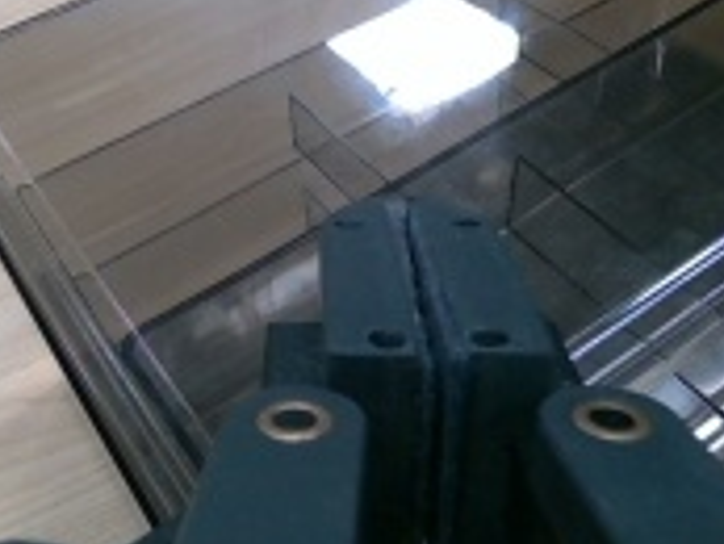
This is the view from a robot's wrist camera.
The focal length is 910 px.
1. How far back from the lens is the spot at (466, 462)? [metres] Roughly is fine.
0.08 meters.
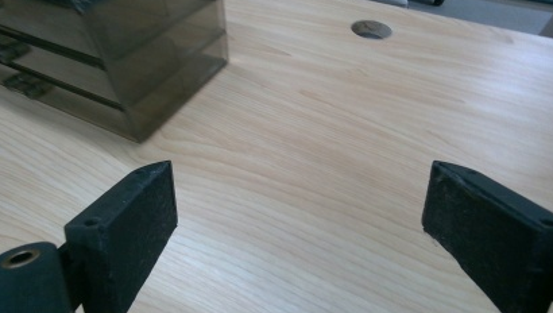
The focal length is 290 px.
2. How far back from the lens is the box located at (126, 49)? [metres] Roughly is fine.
0.18 meters.
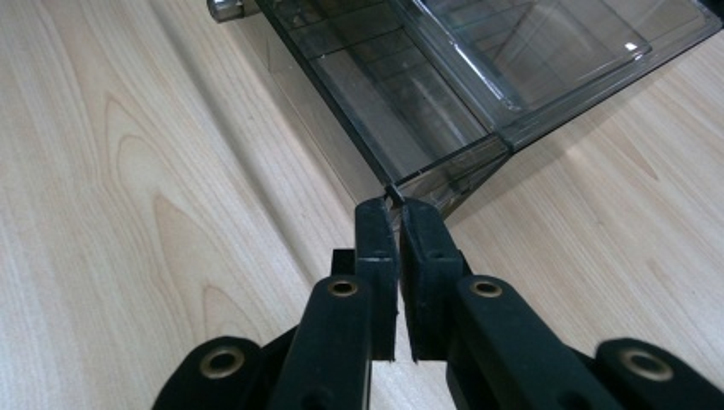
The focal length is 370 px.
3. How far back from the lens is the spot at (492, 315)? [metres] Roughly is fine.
0.06 meters.
